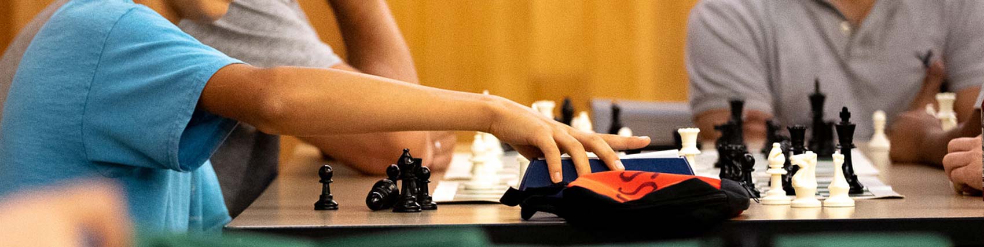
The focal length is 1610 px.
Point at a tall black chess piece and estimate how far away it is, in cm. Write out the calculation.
Location: (846, 149)
Opposite edges: (843, 108), (854, 193)
Size in pixels = sqrt((854 - 843)^2 + (193 - 108)^2) = 86 px
True size ≈ 9.3 cm
Depth = focal length * true size / size in pixels = 1610 * 9.3 / 86 = 174.1 cm
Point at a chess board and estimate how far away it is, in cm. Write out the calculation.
Location: (700, 169)
Opposite edges: (440, 181), (896, 193)
Size in pixels = sqrt((896 - 440)^2 + (193 - 181)^2) = 456 px
True size ≈ 54.3 cm
Depth = focal length * true size / size in pixels = 1610 * 54.3 / 456 = 191.7 cm
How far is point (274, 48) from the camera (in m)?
2.180
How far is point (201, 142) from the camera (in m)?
1.548
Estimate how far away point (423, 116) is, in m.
1.512
